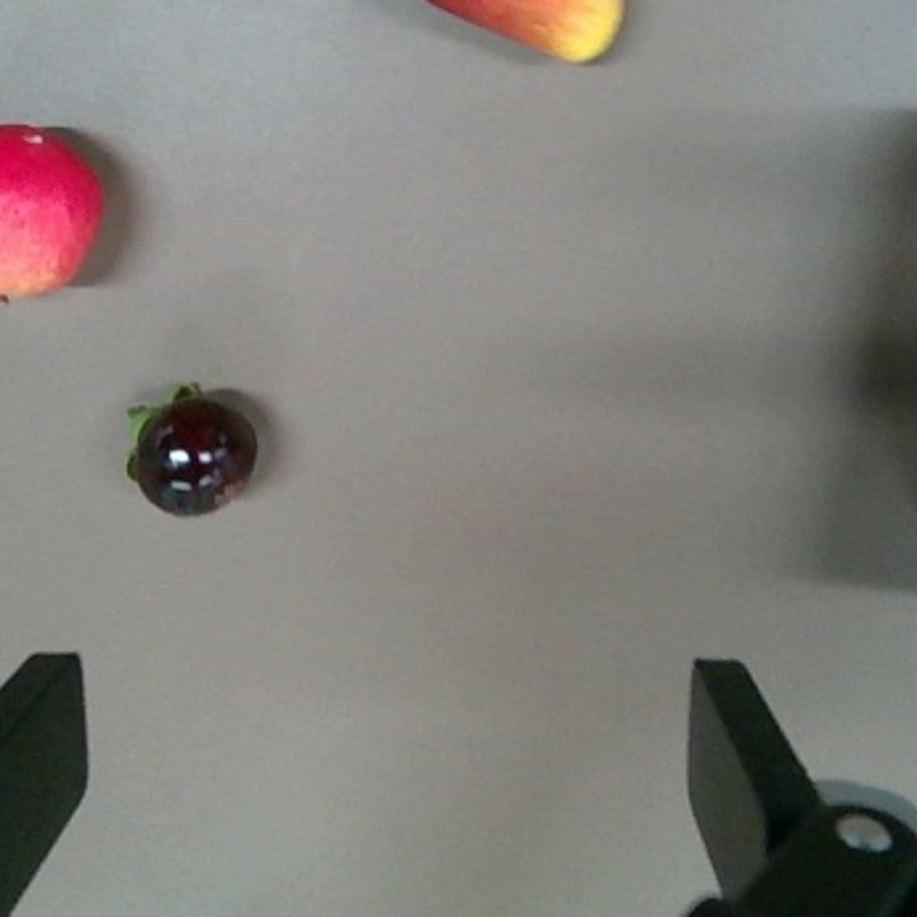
For a person standing opposite the camera and facing it, which side of the small dark round fruit @ (192, 446) is the plain red round fruit @ (14, 205) on from their point of view, right or left?
(a) right (b) left
-> (a) right
Seen from the camera, does reaching the plain red round fruit @ (14, 205) from its left put the hand between the small dark round fruit @ (192, 446) and the plain red round fruit @ (14, 205)?
(a) yes (b) no
-> (b) no
